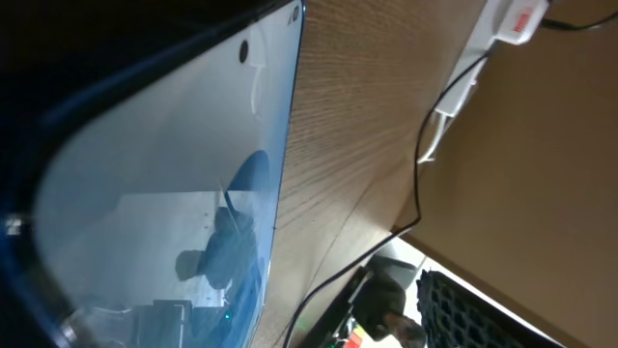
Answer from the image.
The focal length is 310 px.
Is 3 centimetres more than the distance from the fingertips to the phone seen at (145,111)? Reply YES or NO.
NO

